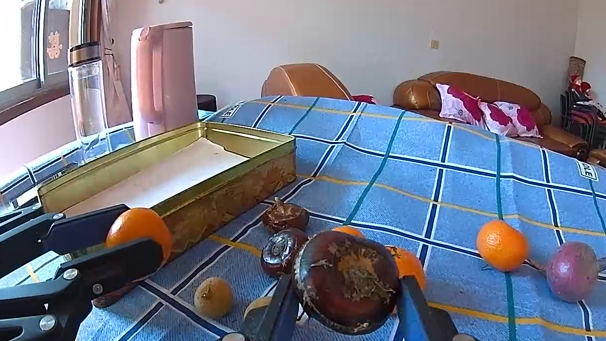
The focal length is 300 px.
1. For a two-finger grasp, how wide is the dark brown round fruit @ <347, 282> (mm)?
That'd be about 39 mm.
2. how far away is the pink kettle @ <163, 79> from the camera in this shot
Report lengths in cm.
The camera is 41 cm from the pink kettle @ <163, 79>.
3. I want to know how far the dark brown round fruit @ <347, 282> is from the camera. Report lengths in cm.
Maybe 10 cm.
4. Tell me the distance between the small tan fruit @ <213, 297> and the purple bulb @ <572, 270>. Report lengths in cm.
About 26 cm apart.
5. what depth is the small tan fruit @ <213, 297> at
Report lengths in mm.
Depth: 166 mm.
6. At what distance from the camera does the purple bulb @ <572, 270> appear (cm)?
Around 18 cm.
